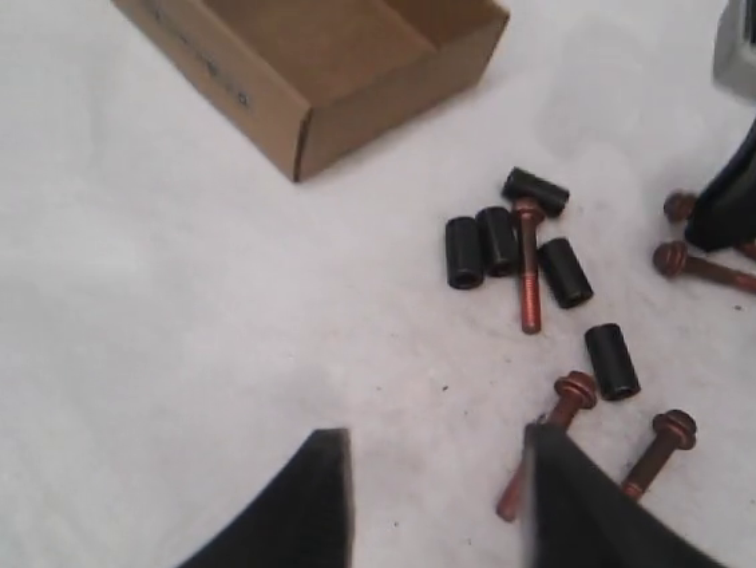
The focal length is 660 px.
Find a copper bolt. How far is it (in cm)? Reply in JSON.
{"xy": [673, 428], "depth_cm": 29.5}
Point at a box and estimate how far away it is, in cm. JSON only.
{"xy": [313, 77], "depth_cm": 35.9}
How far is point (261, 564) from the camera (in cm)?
7.5
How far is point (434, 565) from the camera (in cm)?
24.8
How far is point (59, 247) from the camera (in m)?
0.270
